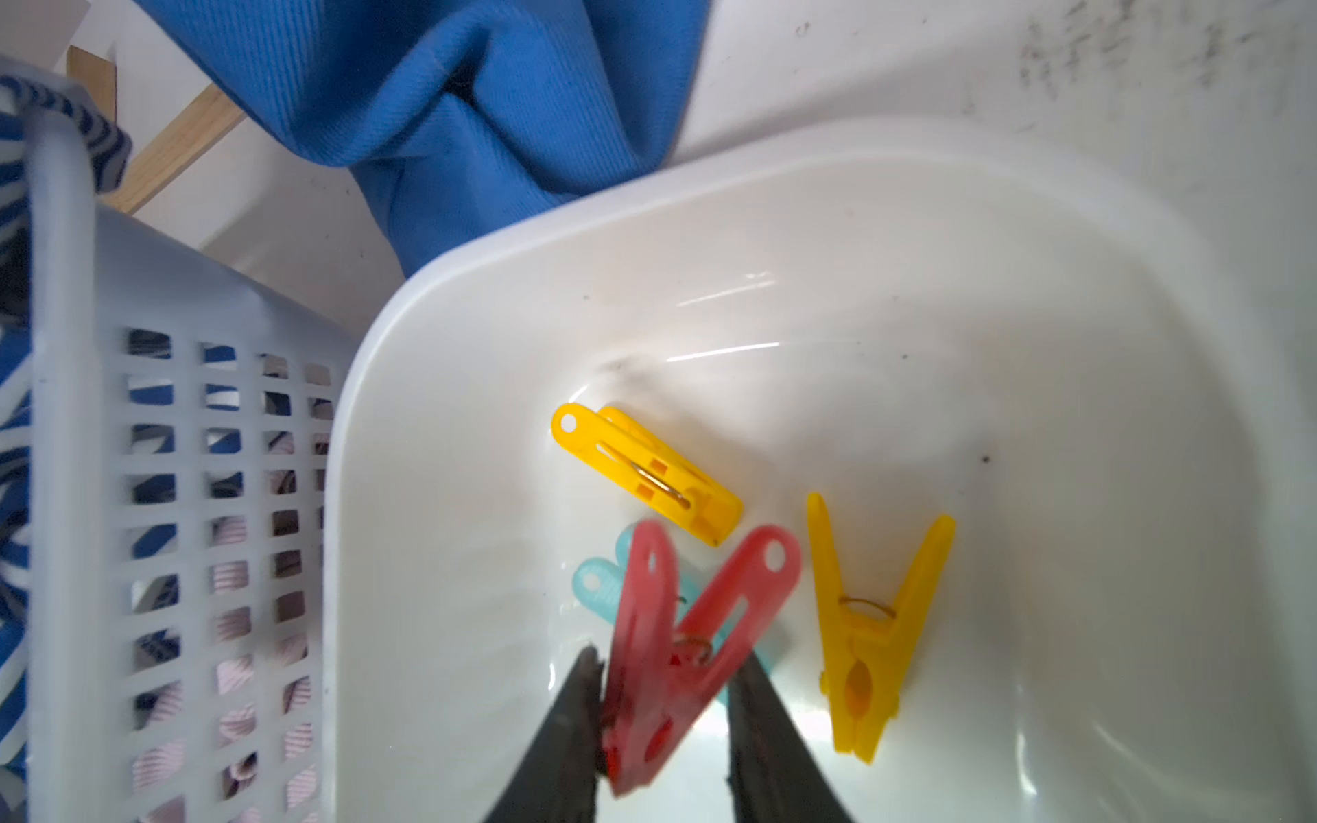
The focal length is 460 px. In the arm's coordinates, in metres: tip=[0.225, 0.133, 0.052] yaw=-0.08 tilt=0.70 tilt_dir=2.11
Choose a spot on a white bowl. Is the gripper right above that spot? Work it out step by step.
White bowl: pixel (926, 235)
Spot straight below the gripper: (663, 670)
Offset right in the picture ≈ 0.049 m
Offset up in the picture ≈ 0.074 m
Picture right, in the arm's axes = (cos(yaw), sin(yaw)) = (cos(-0.08), sin(-0.08)) = (0.997, -0.080)
Picture up, in the arm's axes = (-sin(yaw), cos(yaw)) = (0.080, 0.997)
Move = offset right × picture right + offset up × picture up = 0.049 × (0.997, -0.080) + 0.074 × (0.080, 0.997) = (0.055, 0.070) m
New position = tip + move = (0.225, 0.133) + (0.055, 0.070) = (0.280, 0.203) m
Length of the move = √(0.055² + 0.070²) = 0.089 m
Lined up (within 0.02 m)? 0.089 ≥ 0.02, so no
